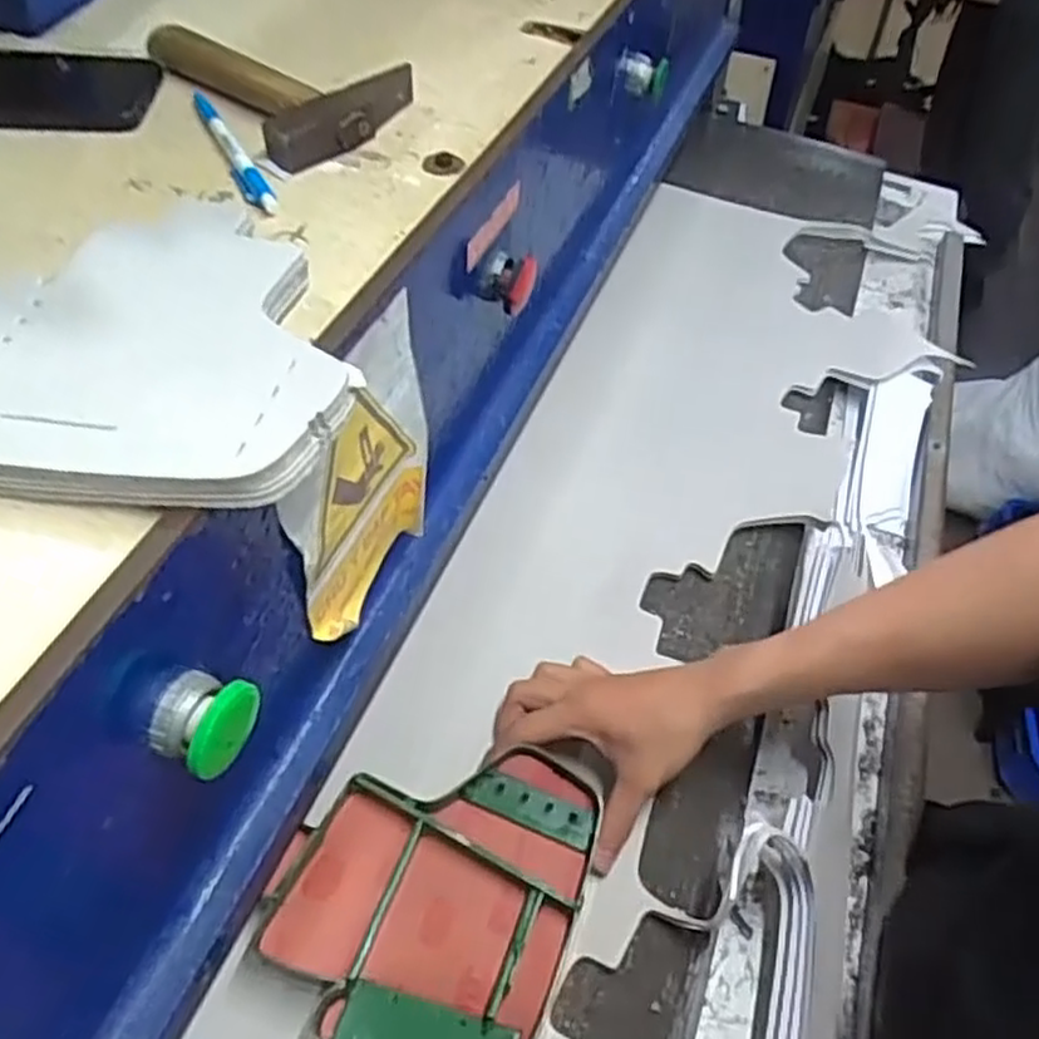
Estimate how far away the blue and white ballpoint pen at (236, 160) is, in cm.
48.4
